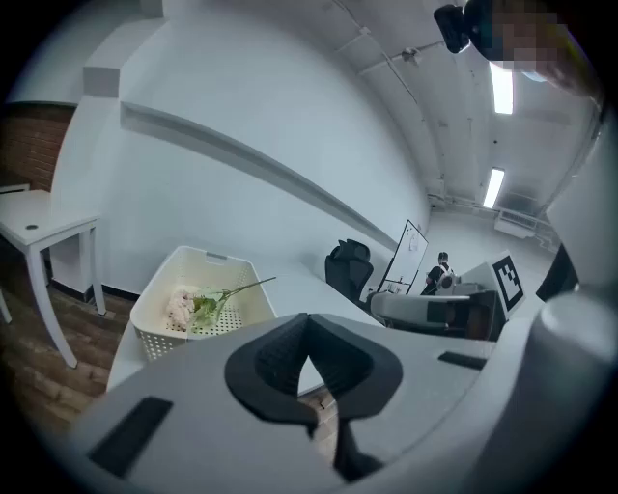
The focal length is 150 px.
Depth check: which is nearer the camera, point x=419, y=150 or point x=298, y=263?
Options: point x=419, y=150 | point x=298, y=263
point x=298, y=263

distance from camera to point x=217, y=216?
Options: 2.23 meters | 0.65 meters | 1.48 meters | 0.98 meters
0.98 meters

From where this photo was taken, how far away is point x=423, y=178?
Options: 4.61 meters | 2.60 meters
2.60 meters

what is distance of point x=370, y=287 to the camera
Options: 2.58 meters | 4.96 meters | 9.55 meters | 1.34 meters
2.58 meters

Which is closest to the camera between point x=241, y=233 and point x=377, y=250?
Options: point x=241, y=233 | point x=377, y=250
point x=241, y=233

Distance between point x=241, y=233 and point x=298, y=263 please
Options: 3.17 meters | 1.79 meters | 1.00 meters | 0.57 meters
0.57 meters

